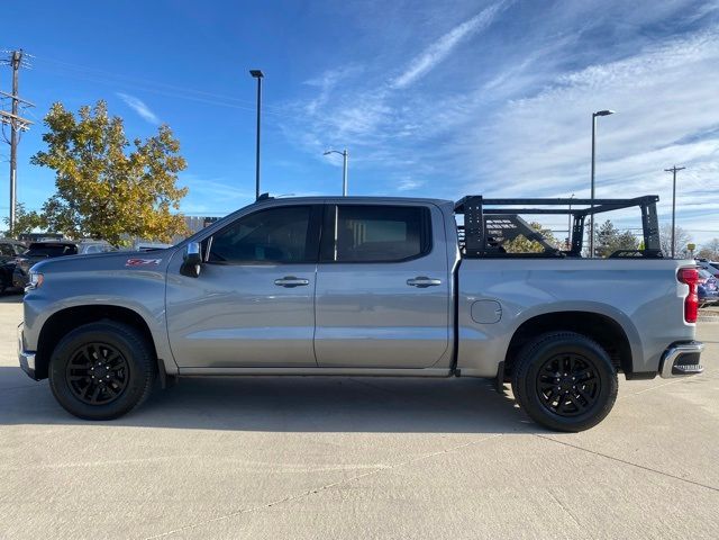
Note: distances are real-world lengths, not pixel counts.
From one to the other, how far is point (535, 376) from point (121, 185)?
54.5 ft

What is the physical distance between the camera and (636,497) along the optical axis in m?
3.51

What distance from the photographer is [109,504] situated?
3348 mm

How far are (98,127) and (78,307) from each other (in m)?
15.9

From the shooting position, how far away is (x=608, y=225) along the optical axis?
18.5 meters

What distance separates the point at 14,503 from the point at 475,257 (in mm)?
3708

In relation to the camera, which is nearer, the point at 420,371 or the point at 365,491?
the point at 365,491

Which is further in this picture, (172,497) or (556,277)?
(556,277)

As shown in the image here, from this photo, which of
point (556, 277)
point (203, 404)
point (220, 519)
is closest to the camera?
point (220, 519)

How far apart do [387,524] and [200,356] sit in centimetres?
237

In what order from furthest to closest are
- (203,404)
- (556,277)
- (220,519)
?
(203,404) > (556,277) > (220,519)

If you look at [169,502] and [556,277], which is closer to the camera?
[169,502]

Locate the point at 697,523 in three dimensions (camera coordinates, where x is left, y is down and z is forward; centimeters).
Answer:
(-191, 143, 317)

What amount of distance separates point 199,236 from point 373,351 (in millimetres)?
1798

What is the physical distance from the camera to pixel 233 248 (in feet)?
16.1

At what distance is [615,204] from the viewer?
540 centimetres

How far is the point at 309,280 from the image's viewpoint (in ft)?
15.5

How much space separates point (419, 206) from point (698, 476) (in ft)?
9.51

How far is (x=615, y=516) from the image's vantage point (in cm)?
326

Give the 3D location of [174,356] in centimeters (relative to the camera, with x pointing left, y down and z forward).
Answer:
(158, 74, 482)

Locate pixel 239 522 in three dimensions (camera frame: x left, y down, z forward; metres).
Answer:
(0.67, 1.41, 3.15)

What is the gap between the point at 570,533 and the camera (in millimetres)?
3064

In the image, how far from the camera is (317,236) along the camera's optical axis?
16.1 ft
